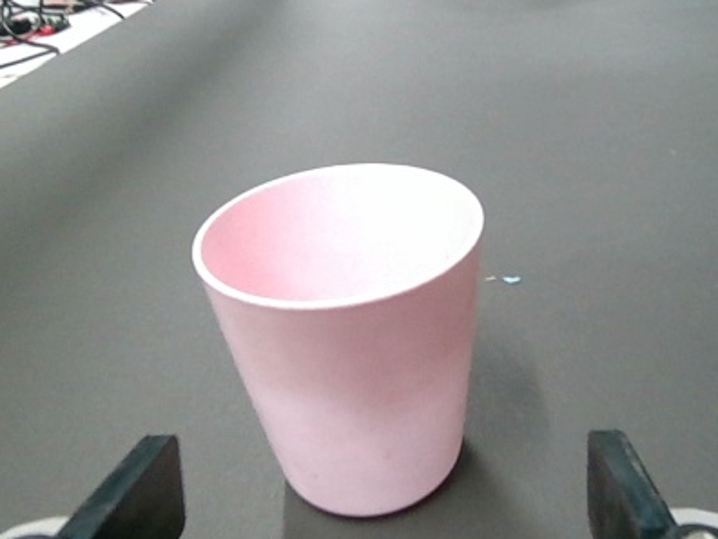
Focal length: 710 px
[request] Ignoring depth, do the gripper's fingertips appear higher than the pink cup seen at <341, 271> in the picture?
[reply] No.
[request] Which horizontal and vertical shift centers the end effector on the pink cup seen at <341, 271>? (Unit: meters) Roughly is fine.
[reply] Left by 0.02 m / up by 0.04 m.
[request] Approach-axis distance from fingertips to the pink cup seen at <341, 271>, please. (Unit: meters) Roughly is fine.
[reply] 0.06 m.
